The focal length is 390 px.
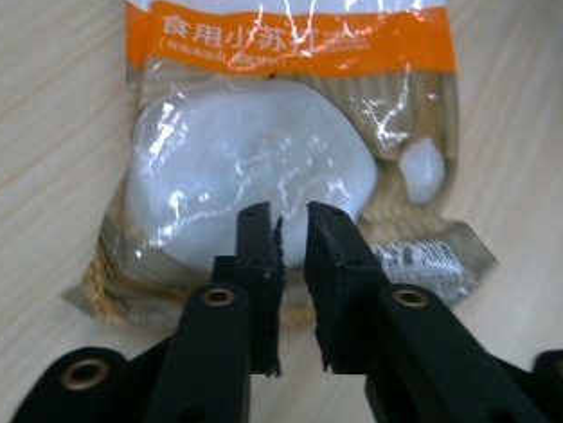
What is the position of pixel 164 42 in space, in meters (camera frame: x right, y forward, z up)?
(-0.050, 0.164, 0.073)

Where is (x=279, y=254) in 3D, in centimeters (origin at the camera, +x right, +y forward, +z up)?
(-0.1, 8.5, -0.9)

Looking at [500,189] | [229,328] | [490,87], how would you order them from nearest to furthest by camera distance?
[229,328], [500,189], [490,87]

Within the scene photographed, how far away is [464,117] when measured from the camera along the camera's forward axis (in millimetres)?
196

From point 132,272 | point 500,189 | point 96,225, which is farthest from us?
point 500,189

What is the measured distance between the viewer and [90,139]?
176mm

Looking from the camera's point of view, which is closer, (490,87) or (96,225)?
(96,225)

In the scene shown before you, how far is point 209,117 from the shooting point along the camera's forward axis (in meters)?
0.148

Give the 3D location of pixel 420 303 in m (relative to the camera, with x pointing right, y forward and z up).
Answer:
(0.025, 0.072, -0.016)

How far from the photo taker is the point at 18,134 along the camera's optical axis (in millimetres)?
175

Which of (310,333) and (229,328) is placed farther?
(310,333)

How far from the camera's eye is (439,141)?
0.524ft

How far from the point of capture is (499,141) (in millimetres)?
190

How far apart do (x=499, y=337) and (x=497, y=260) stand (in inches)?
1.17

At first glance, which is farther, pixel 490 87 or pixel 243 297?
pixel 490 87

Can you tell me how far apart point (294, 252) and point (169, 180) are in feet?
0.176

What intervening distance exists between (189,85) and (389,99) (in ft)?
0.273

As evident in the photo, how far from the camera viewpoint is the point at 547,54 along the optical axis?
8.66 inches

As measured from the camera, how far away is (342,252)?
81 mm

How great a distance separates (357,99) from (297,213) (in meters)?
0.065

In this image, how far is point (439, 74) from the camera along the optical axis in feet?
0.556

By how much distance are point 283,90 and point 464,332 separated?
121mm

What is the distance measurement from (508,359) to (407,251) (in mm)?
55
